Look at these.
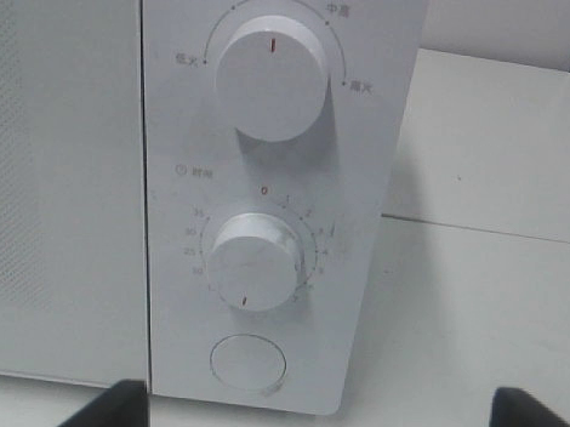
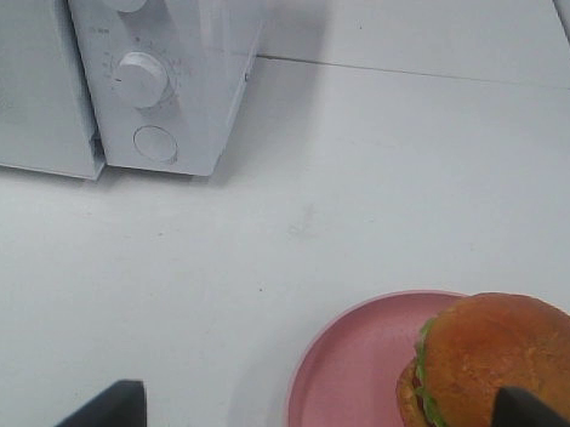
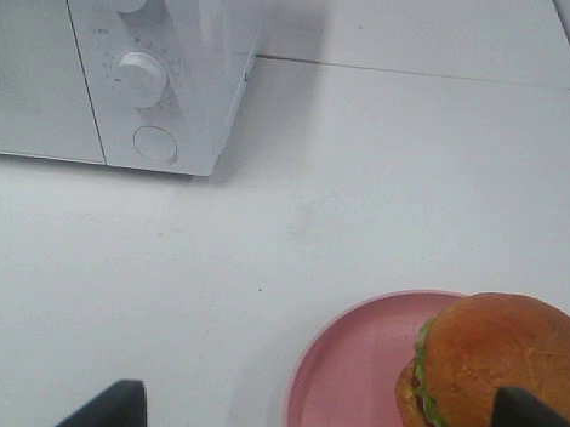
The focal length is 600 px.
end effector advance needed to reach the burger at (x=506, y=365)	17.1 centimeters.
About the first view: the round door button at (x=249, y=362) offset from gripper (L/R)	3.2 centimeters left.
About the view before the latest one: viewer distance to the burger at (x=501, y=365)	31.3 centimeters.
